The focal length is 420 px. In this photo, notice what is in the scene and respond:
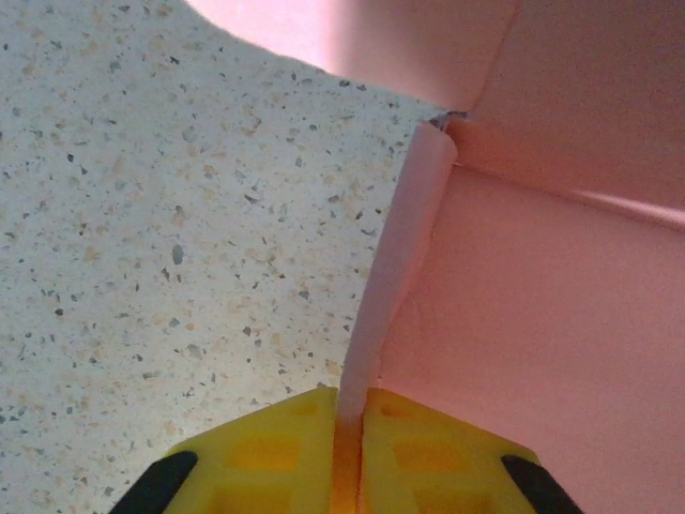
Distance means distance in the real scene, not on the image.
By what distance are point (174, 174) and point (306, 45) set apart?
0.166 feet

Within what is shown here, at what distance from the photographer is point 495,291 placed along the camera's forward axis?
10.7cm

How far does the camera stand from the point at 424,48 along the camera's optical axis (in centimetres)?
10.6

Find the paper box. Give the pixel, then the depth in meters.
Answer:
(535,321), 0.107 meters

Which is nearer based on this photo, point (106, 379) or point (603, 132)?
point (603, 132)

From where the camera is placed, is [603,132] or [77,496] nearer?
[603,132]

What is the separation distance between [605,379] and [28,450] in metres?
0.17

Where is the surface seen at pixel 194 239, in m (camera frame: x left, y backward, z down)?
(0.042, -0.118, -0.005)

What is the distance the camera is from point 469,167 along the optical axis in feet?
0.35

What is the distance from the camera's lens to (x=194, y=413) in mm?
123

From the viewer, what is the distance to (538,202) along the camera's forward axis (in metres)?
0.10

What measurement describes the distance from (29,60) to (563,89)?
0.474 feet

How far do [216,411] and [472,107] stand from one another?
0.363 feet

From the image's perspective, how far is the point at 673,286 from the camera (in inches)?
4.02

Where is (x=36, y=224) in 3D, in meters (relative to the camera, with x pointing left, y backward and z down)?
(0.090, -0.121, -0.009)

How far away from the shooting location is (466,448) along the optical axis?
0.07 m

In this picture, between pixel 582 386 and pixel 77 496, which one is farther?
pixel 77 496

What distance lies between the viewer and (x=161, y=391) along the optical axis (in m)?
0.12
